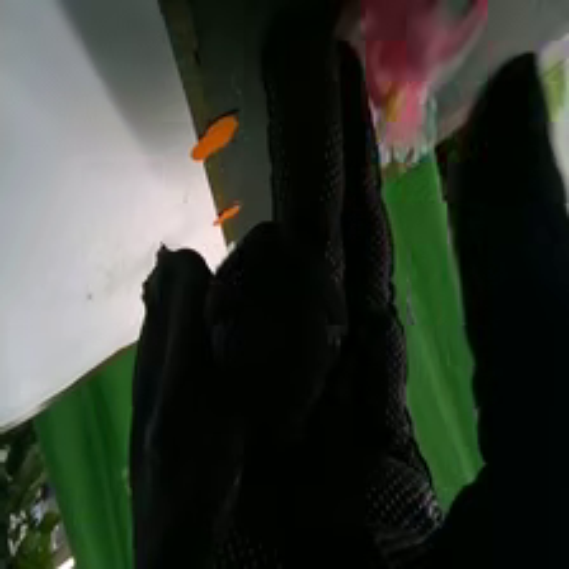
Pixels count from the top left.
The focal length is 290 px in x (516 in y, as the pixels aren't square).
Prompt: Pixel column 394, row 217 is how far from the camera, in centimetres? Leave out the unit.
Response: 142.8

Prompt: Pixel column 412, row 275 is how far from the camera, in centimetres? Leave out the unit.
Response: 142.3

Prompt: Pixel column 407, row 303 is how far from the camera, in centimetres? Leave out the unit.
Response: 141.8

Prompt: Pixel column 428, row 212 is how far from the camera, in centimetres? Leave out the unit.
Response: 142.1

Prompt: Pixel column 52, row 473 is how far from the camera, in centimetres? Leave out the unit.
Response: 119.8

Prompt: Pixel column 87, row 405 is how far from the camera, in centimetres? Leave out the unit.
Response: 125.5

